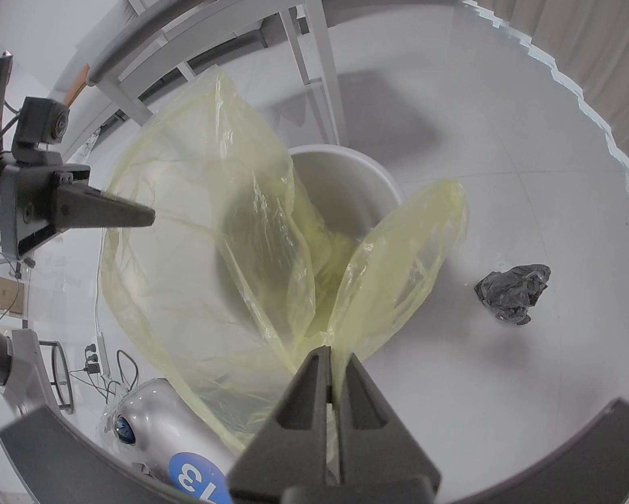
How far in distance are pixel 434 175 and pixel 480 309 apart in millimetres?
323

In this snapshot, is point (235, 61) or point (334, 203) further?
point (235, 61)

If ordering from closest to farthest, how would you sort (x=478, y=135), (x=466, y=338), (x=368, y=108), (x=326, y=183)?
(x=326, y=183), (x=466, y=338), (x=478, y=135), (x=368, y=108)

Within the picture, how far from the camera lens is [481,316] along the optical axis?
33.8 cm

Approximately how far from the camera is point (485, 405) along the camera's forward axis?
0.946ft

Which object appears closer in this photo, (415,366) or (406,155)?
(415,366)

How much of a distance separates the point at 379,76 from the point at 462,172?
456 millimetres

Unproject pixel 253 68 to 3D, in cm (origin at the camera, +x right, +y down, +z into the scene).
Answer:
(-30.5, -86.2, 75.8)

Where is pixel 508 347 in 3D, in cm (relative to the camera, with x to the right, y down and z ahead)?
(39.9, 20.7, 30.5)

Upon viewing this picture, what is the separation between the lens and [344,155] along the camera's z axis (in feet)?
0.74

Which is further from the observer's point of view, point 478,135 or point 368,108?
point 368,108

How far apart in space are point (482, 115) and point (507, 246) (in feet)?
1.36

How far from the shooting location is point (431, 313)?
37.0cm

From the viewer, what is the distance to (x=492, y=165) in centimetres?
39.6

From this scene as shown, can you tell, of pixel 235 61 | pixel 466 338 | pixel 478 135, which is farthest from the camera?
pixel 235 61

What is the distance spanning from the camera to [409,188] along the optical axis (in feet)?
1.45

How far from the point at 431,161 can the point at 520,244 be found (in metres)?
0.29

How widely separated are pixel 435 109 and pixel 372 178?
19.94 inches

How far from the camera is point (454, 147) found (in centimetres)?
43.3

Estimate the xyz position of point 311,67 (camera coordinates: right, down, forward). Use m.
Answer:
(-0.023, -0.731, 0.650)

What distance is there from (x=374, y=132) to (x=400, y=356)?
55.0 cm

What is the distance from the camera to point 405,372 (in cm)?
35.6

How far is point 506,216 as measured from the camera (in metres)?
0.36
